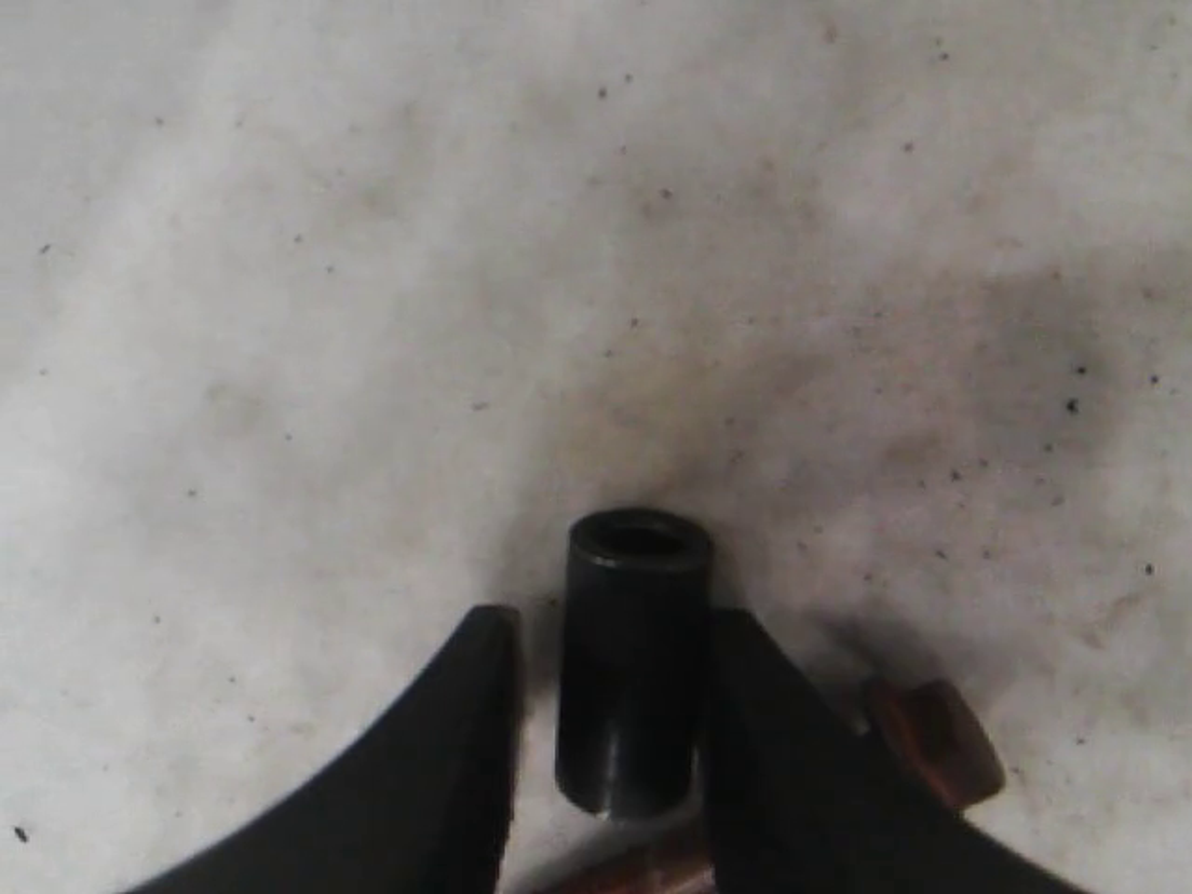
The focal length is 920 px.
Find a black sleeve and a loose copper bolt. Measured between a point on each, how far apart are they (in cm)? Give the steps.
Black sleeve: at (632, 686), depth ≈ 10.8 cm
Loose copper bolt: at (930, 738), depth ≈ 10.9 cm
Difference across the image ≈ 3.5 cm
Depth difference = 10.9 − 10.8 = 0.1 cm
Distance = √(difference across the image² + depth difference²) = √(3.5² + 0.1²) = 3.5 cm
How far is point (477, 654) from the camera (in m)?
0.098
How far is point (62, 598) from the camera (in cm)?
13.2
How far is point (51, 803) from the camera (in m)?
0.141
